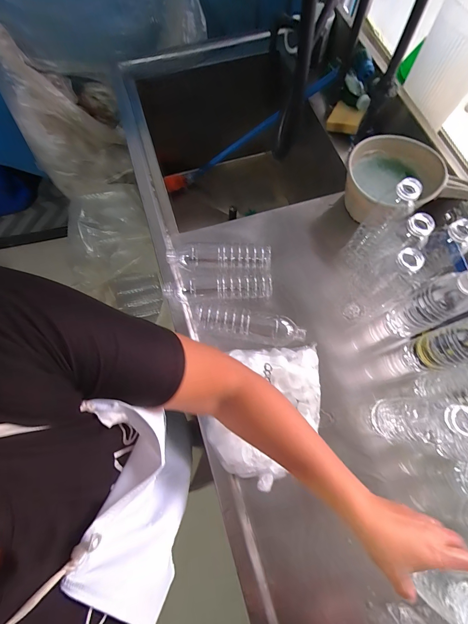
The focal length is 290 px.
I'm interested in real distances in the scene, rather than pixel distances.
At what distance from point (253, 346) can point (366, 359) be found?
10.30 inches

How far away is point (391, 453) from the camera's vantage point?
0.61 m

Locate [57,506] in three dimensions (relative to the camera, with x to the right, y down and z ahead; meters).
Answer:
(-0.113, 0.124, 0.186)

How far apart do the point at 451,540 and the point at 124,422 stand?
400 millimetres

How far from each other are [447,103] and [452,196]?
26.1cm

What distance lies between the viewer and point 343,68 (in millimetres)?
693

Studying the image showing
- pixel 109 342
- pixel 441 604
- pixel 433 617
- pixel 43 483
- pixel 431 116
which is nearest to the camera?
pixel 43 483

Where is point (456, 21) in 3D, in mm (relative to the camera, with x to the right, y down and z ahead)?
(408, -533, 538)

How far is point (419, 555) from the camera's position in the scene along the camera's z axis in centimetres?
31.8

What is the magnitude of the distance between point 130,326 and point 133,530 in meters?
0.19

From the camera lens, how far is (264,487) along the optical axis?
437mm

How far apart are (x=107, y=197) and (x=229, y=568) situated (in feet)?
5.42

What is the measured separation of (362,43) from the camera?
62.3 centimetres

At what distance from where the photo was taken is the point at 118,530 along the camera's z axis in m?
0.26

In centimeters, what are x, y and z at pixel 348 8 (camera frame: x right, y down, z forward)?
(34.0, -90.1, 86.7)

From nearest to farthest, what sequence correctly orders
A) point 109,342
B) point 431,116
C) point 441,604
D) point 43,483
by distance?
1. point 43,483
2. point 109,342
3. point 441,604
4. point 431,116

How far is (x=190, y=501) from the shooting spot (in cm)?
147.6

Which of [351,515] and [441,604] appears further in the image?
[441,604]

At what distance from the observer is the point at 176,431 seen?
0.60 meters

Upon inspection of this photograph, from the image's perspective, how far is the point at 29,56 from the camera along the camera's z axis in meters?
1.07

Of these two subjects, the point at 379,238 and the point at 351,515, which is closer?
the point at 351,515

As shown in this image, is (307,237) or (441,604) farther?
(307,237)

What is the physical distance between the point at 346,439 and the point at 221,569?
1.25m
